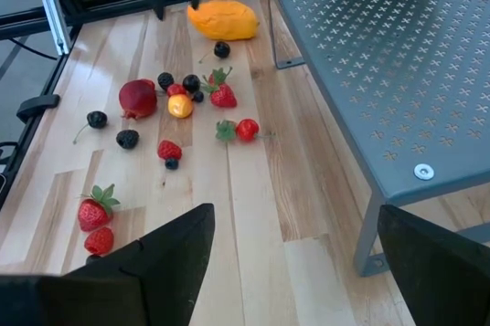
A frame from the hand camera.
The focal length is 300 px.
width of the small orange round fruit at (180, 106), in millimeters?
approximately 30 millimeters
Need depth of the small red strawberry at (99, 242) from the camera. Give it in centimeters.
approximately 28.5 centimeters
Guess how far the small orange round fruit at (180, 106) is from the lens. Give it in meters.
approximately 0.381 meters
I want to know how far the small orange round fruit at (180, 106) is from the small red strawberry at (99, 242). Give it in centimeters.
approximately 18.5 centimeters
